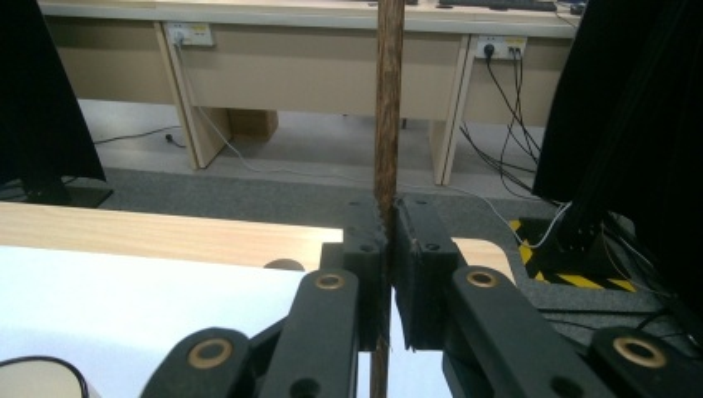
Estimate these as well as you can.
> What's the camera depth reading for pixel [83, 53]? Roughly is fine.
5 feet
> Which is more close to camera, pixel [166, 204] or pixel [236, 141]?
pixel [166, 204]
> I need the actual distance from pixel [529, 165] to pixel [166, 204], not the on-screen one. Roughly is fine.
6 feet
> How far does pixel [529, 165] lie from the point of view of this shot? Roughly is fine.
6 feet
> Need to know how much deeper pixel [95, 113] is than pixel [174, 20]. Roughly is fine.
3 feet
